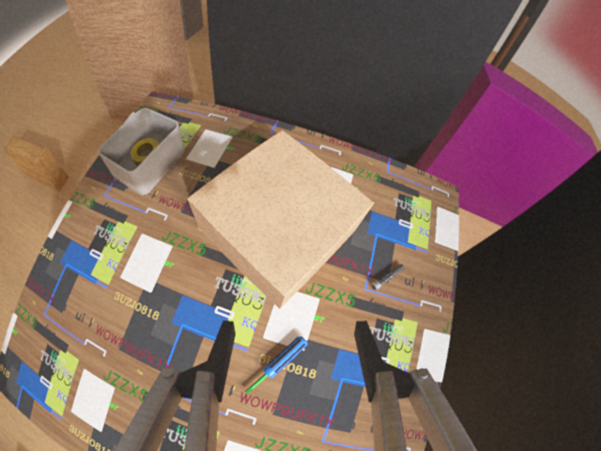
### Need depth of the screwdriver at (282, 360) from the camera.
34.5 cm

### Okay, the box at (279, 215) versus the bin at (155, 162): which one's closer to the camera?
the box

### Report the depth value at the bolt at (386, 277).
41.9 cm

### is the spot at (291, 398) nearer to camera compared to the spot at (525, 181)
yep

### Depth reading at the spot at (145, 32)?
100.3 cm

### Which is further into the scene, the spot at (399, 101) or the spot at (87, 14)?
the spot at (87, 14)

